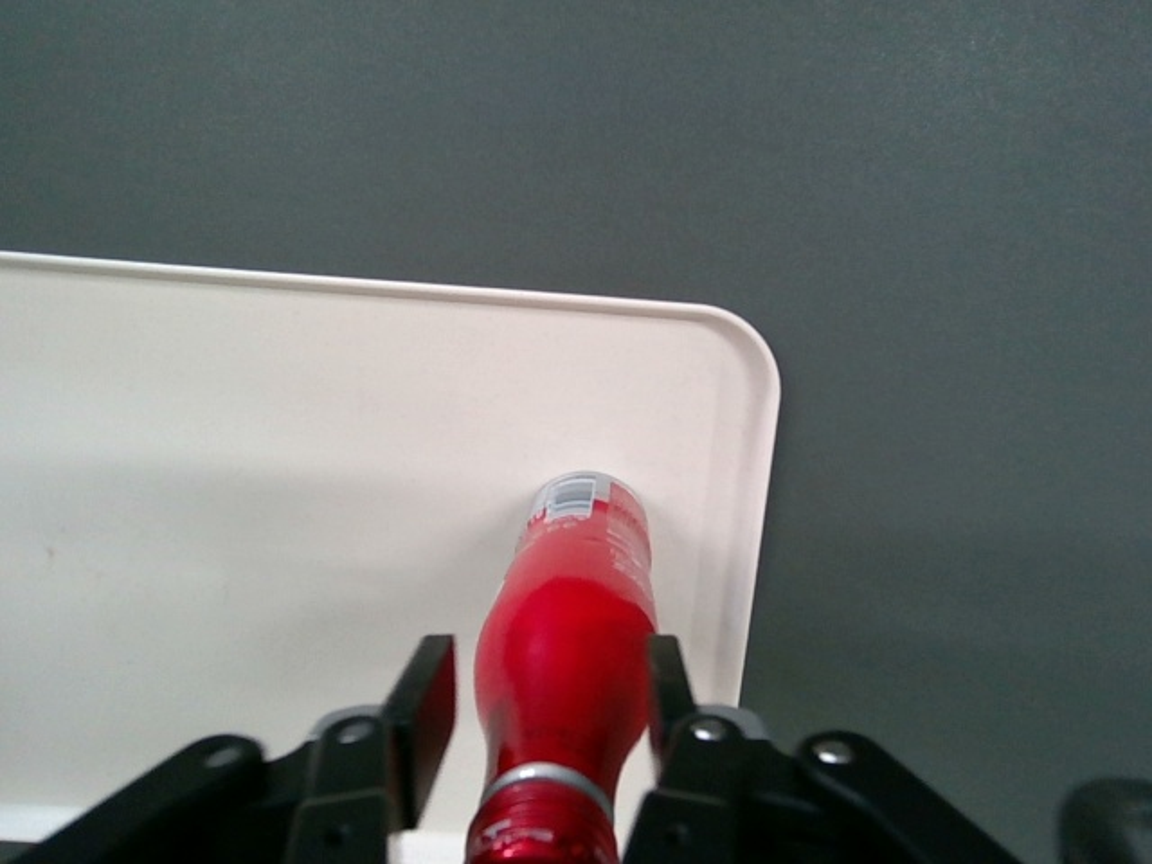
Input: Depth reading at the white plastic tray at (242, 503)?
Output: 11.8 inches.
